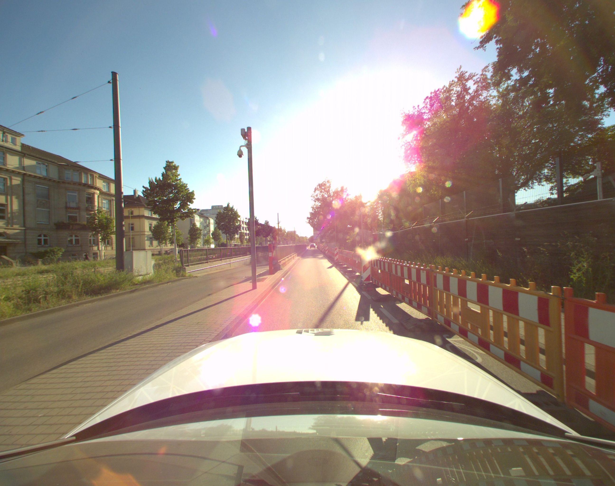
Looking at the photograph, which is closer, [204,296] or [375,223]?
[204,296]

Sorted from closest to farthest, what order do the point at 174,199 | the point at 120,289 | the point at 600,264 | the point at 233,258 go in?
the point at 600,264 < the point at 120,289 < the point at 174,199 < the point at 233,258

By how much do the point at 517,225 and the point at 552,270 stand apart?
1.63m

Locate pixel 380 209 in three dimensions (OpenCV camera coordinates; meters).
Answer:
(15.38, -7.11, 51.38)

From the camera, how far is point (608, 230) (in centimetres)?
491

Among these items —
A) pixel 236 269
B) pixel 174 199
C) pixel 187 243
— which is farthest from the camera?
pixel 187 243

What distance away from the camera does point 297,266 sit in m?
16.3

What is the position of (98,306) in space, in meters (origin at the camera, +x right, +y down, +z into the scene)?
(-5.83, 1.75, 6.29)

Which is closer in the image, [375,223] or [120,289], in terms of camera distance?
[120,289]

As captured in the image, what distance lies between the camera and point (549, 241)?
603cm

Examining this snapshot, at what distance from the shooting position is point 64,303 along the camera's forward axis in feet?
20.6

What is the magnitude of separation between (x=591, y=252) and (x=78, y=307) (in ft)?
40.9

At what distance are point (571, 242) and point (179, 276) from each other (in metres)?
14.6

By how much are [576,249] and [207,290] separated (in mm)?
10529

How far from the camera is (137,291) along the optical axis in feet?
27.7

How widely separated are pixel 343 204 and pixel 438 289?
215 feet

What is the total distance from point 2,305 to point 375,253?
1996 cm

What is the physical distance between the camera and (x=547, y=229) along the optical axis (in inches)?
245

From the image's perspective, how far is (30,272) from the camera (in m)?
6.97

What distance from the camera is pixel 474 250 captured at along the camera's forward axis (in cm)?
911

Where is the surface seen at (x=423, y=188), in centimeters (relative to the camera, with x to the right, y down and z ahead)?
(1412, -667, 2907)

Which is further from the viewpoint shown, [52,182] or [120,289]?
[52,182]

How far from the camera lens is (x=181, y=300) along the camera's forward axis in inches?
268
